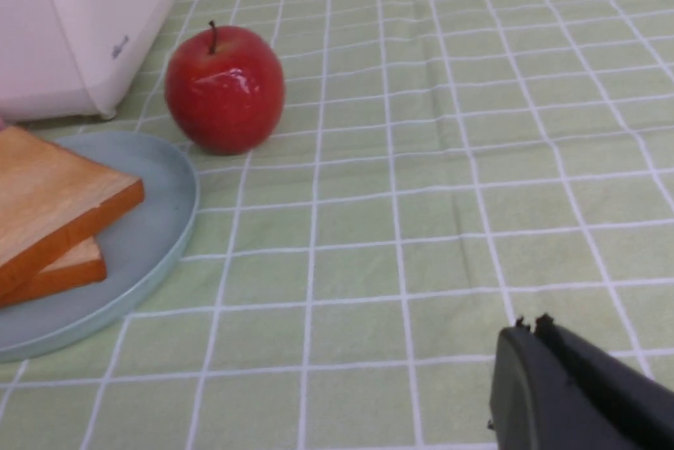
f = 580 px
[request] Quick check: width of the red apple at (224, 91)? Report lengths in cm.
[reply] 7.8cm
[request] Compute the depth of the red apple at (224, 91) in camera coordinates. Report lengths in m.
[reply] 0.358m
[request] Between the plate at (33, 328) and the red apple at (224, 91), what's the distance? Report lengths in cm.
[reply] 17.3cm
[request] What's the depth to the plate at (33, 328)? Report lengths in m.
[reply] 0.309m
